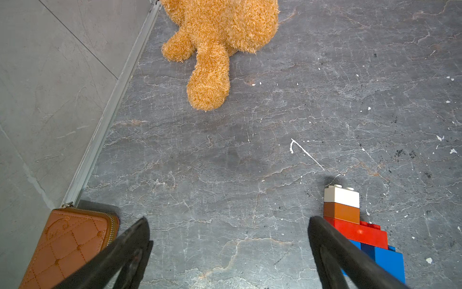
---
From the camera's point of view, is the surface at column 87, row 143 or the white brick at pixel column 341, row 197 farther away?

the surface at column 87, row 143

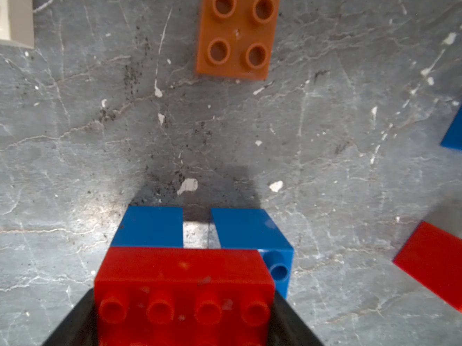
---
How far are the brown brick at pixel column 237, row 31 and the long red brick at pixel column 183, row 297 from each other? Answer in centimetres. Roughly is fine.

~10 cm

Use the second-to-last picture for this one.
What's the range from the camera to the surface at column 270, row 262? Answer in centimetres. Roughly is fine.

~23 cm

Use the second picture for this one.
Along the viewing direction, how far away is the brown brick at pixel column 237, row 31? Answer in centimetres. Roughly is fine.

~10 cm

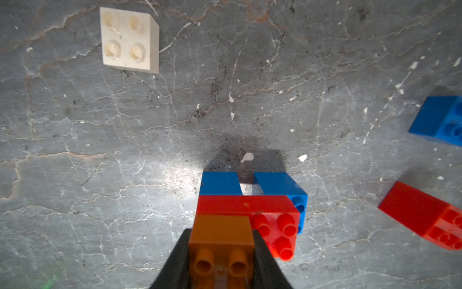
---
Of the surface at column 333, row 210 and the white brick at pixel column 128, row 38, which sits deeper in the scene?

the surface at column 333, row 210

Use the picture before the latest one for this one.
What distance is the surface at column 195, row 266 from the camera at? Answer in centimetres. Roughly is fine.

~9 cm

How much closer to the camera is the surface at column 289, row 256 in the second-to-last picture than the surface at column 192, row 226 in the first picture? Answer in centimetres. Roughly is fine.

13 cm

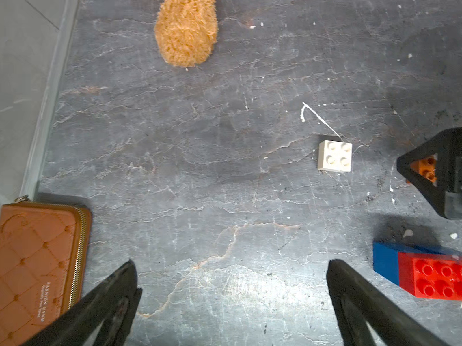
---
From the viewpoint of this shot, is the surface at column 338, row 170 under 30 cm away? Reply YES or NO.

YES

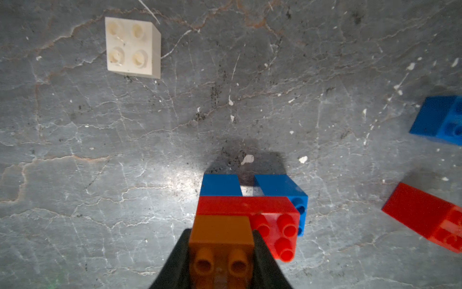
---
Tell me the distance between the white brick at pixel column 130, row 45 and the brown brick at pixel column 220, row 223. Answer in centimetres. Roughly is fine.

~12 cm

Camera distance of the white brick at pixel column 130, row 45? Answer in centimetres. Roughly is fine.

~11 cm

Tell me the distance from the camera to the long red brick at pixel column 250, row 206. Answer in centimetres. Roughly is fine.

~11 cm

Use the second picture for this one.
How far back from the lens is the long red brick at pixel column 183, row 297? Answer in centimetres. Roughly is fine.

~8 cm

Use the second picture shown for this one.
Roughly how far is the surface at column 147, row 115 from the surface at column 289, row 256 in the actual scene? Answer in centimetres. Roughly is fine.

~9 cm

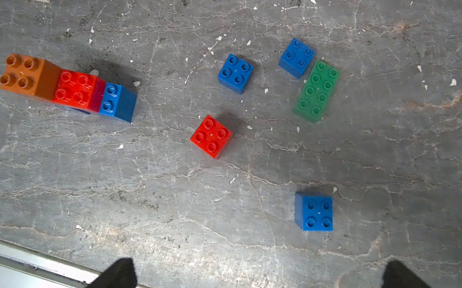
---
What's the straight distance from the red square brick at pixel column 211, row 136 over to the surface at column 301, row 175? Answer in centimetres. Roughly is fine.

~11 cm

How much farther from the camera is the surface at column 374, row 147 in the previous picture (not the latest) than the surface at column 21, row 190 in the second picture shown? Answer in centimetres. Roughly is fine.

4 cm

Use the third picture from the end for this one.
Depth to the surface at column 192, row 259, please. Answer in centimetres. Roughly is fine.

~25 cm

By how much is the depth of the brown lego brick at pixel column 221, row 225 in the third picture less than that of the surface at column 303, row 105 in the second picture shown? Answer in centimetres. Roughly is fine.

5 cm

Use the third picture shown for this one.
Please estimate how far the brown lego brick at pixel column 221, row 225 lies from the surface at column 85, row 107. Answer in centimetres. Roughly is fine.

~14 cm

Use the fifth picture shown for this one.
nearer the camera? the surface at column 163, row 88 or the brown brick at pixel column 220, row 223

the brown brick at pixel column 220, row 223

